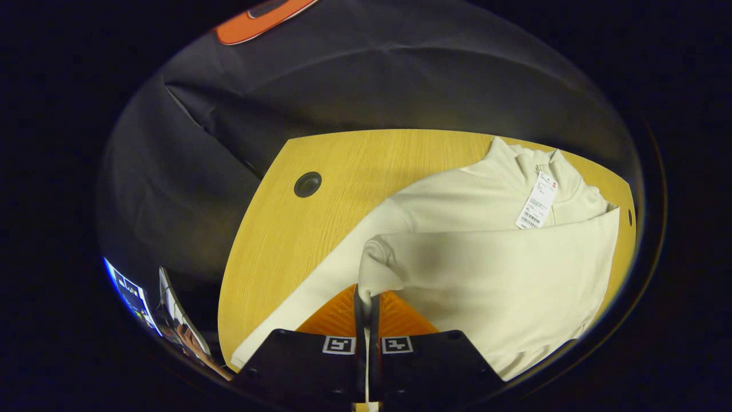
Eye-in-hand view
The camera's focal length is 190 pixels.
Input: Camera-to-surface at (316, 264) range? Answer in a sentence.
Output: In camera coordinates, the surface at (316, 264) has a depth of 23.4 cm.
Input: Camera-to-surface at (393, 321) range? Answer in a sentence.
Output: The z-distance from the camera to the surface at (393, 321) is 8.9 cm.
Input: Would the surface at (354, 203) be farther from the viewpoint than the sleeve cuff at (374, 269)? True or false?
Output: true
Input: If I'm looking through this camera, how far away is the surface at (321, 249)? Answer in a sentence.
Output: From where the picture was taken, the surface at (321, 249) is about 24.4 cm away.
Input: What's the camera's distance to the surface at (470, 241)? Tell me briefly.
Output: The surface at (470, 241) sits 18.1 cm from the camera.
Input: Is the surface at (462, 225) farther from the camera than the surface at (469, 286), or is it the other way around? Answer in a sentence.
Output: From the camera's viewpoint, the farther of the surface at (462, 225) and the surface at (469, 286) is the surface at (462, 225).
Input: How distant is the surface at (469, 286) from the sleeve cuff at (374, 269)? Reply in plain English.
Output: Straight-line distance, the sleeve cuff at (374, 269) to the surface at (469, 286): 11.0 cm.
